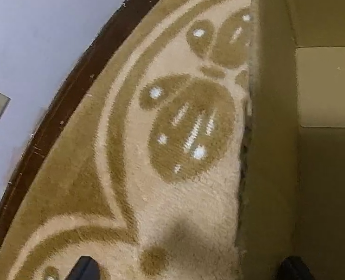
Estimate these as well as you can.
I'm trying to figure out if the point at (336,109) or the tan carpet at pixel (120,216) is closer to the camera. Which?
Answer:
The point at (336,109).
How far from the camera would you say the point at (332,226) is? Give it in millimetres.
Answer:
Its depth is about 141 millimetres.
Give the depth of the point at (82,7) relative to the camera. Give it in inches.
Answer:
It's about 36.1 inches away.
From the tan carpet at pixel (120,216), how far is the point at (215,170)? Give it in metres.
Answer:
0.089 metres or so.
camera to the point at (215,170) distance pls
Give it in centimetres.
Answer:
20.0 centimetres.
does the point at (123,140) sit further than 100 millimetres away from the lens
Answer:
Yes.
